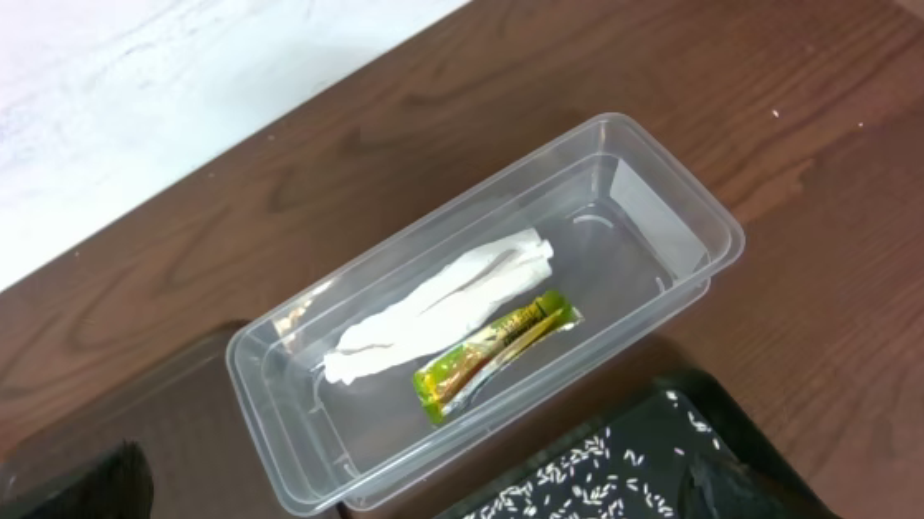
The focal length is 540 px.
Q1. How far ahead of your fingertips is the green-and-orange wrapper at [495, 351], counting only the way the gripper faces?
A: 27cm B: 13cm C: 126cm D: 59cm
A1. A

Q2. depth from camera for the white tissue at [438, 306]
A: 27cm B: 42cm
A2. B

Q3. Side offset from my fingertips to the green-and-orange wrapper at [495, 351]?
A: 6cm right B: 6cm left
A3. A

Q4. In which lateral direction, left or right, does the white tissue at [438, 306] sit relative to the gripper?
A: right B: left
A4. A

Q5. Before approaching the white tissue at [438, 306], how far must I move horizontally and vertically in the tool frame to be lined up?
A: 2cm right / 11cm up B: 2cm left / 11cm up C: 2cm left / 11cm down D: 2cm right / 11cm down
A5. D

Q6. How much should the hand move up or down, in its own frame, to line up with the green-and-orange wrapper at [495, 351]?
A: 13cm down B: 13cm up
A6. A

